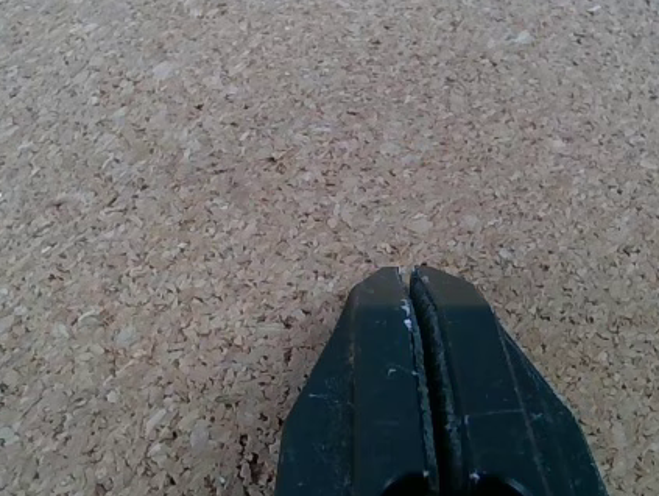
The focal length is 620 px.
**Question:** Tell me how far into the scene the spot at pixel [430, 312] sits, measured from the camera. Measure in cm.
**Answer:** about 8.4 centimeters

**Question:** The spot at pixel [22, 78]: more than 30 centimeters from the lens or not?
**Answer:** no

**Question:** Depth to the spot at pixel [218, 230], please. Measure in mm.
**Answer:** about 115 millimeters

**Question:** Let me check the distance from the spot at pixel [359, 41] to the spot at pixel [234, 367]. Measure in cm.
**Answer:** about 8.7 centimeters

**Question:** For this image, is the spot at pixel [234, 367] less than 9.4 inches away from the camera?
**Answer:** yes

